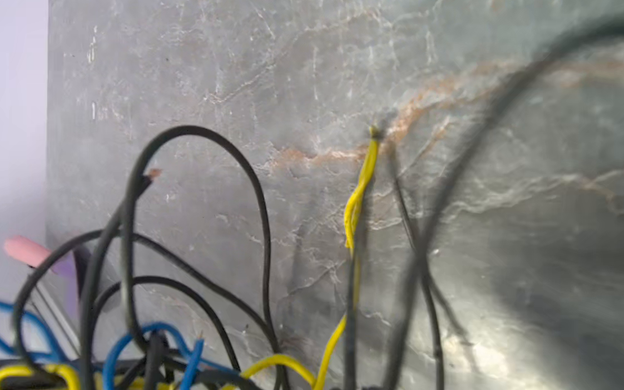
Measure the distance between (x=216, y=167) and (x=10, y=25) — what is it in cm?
41.5

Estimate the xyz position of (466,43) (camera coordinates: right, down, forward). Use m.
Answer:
(0.052, -0.047, 0.119)

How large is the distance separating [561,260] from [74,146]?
45.8cm

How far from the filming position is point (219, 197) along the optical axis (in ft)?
0.75

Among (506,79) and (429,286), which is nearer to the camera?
(506,79)

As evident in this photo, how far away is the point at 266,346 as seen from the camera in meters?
0.20

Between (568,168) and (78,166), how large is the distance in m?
0.44

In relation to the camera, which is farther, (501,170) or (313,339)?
(313,339)

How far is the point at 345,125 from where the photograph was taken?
6.21 inches

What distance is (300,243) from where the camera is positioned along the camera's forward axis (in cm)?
18.0

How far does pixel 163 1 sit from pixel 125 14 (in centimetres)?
6.8

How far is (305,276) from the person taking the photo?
17.9 centimetres

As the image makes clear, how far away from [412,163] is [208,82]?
0.15 metres

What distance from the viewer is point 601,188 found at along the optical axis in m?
0.09

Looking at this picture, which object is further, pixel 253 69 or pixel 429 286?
pixel 253 69

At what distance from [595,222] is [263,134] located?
0.15 meters

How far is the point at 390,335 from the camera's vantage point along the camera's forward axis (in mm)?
146

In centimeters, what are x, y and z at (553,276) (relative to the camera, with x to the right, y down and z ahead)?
(7.1, 2.2, 10.3)

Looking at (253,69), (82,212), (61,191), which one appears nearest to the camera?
(253,69)

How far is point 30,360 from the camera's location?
0.524ft

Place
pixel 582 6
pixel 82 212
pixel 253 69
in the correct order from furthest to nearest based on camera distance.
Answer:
pixel 82 212 → pixel 253 69 → pixel 582 6

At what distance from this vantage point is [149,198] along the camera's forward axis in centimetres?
29.7

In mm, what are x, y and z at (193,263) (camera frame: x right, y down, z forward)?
(-75, 42, 254)
